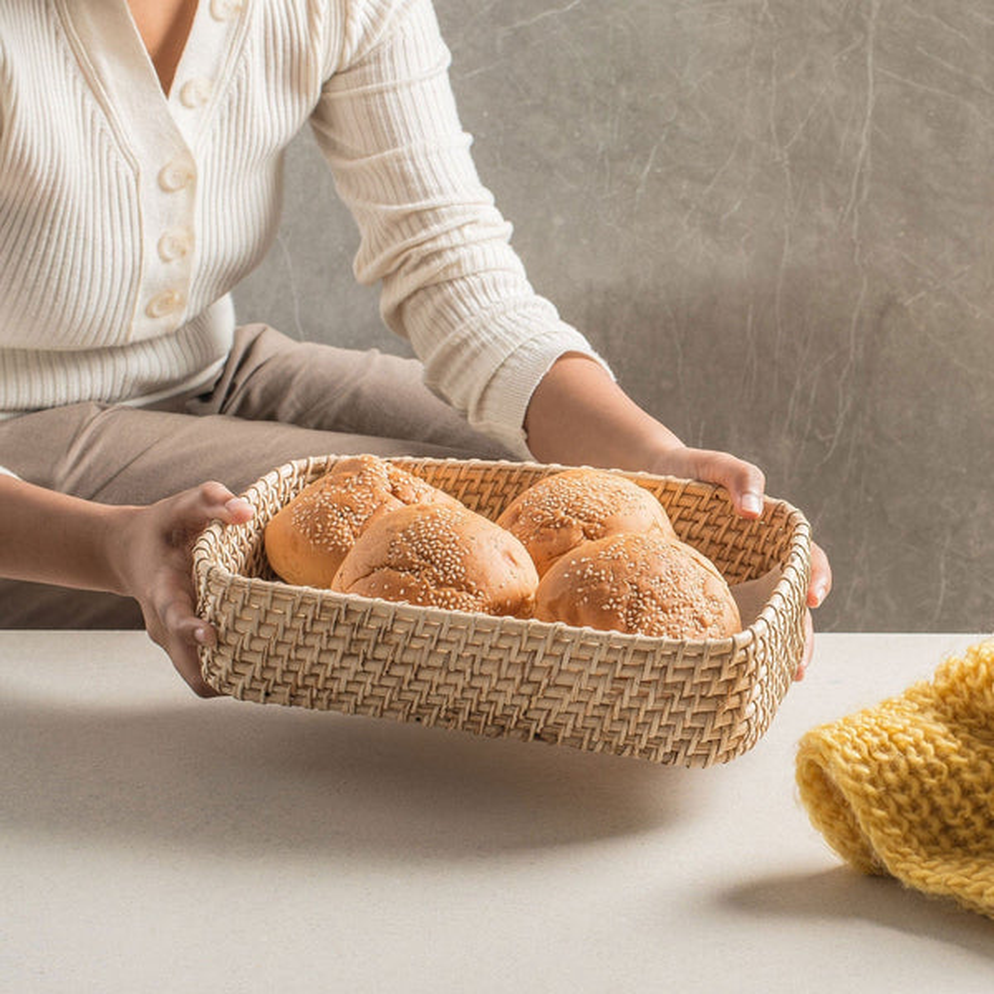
The true length of the bamboo tray located at x=512, y=650, not its pixel size, is 31.7 centimeters.
The range from the camera to the sesame seed bread roll located at x=441, y=562 is 107.0 centimeters.
The estimate for the length of the sesame seed bread roll located at x=441, y=562 is 10.3 centimeters.
The distance from the camera to the bamboo tray located at x=512, y=650 is 101.5 centimeters.
